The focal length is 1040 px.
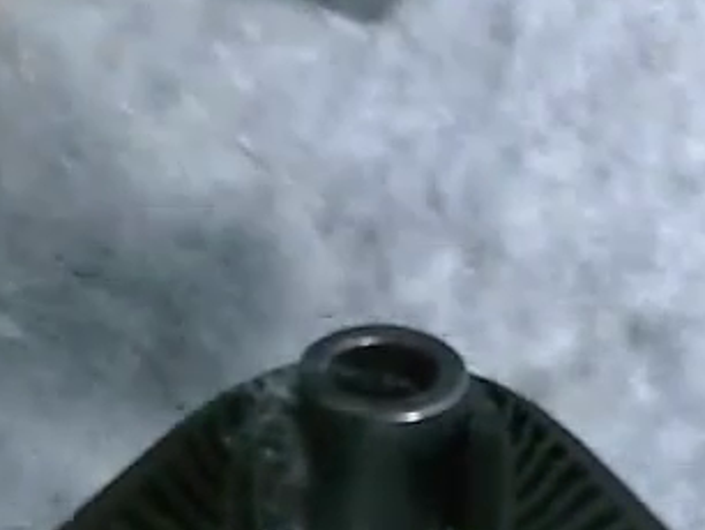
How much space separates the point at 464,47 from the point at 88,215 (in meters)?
0.058

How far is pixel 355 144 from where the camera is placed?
5.54 inches

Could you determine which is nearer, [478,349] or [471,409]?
[471,409]

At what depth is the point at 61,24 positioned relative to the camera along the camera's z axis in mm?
137

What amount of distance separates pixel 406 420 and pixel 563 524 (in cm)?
1.9

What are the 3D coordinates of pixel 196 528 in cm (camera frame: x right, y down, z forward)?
(-1.4, 2.5, 10.1)

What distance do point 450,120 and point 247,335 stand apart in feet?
0.147

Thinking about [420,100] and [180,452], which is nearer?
[180,452]

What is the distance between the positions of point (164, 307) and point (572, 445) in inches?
2.66

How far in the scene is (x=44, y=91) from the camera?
14.1 cm

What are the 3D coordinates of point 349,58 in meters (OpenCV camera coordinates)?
(0.000, -0.027, 0.135)

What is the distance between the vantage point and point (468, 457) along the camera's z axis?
0.118m

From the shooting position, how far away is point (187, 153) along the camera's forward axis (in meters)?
0.143

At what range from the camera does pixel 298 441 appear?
115 millimetres

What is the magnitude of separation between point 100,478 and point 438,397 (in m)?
0.077

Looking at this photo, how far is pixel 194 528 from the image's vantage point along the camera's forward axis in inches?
3.97

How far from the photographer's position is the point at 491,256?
0.486ft

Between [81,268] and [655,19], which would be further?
[81,268]

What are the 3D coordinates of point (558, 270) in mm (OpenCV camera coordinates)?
(30, 1, 149)

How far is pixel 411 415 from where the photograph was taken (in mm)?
110

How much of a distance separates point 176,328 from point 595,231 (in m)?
0.063
